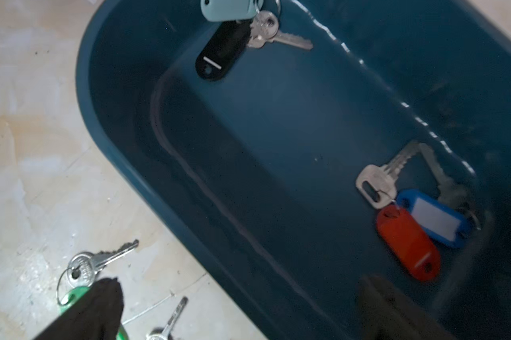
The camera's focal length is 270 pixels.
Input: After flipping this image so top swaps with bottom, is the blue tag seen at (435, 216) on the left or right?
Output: right
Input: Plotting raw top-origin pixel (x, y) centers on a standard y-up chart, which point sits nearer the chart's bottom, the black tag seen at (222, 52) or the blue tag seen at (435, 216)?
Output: the black tag
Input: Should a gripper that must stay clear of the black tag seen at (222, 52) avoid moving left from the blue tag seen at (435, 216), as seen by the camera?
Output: yes
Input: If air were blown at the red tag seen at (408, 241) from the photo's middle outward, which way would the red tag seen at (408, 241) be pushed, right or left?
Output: right
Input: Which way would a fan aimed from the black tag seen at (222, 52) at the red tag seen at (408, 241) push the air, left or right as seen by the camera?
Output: right
